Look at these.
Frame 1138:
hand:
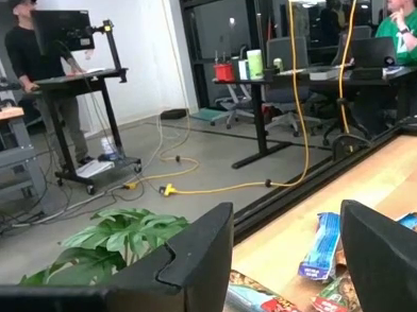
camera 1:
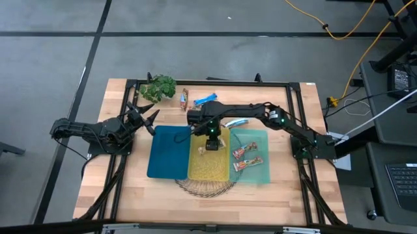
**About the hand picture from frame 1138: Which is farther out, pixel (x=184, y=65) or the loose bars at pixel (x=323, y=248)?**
Pixel (x=184, y=65).

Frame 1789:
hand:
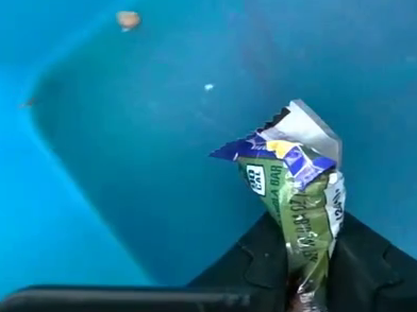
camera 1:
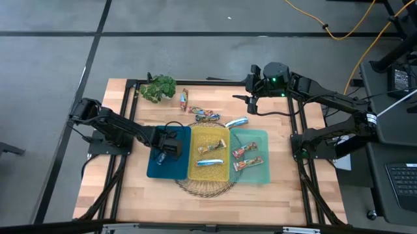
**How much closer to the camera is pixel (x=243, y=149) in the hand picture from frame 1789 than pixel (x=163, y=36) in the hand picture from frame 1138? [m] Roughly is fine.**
5.2m.

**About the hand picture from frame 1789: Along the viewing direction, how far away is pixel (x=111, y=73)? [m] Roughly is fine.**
0.1m.

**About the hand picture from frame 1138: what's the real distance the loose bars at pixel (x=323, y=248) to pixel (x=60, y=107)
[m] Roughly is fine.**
3.4m.

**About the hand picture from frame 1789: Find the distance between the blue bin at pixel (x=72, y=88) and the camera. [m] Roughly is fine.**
0.1m.

